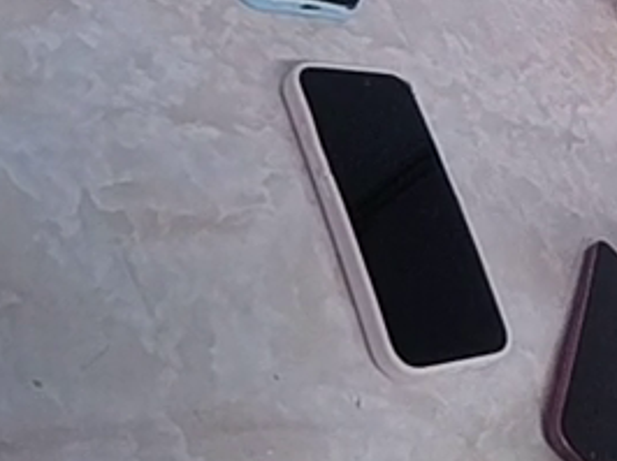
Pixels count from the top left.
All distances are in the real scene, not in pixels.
A straight line from point column 581, row 119 to point column 337, row 334 would be 29 cm long.
From the lens, point column 581, row 119 is about 52 cm away.
In this image, the depth of point column 337, row 334 is roughly 32 cm.
